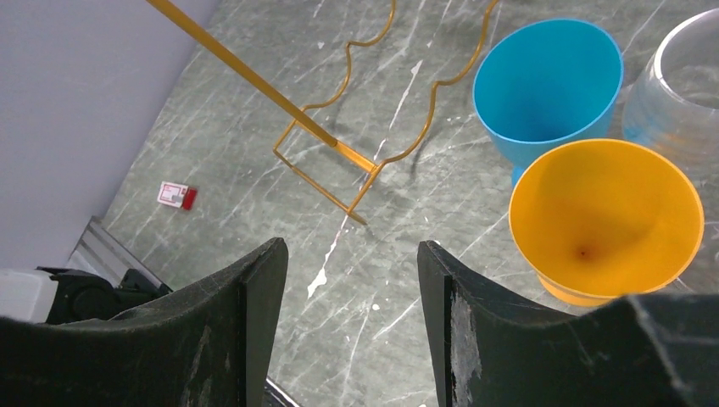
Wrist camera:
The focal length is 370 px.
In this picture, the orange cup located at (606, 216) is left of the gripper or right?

right

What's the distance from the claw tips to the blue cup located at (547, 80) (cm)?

20.8 centimetres

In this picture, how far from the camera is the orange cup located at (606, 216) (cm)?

24.5 centimetres

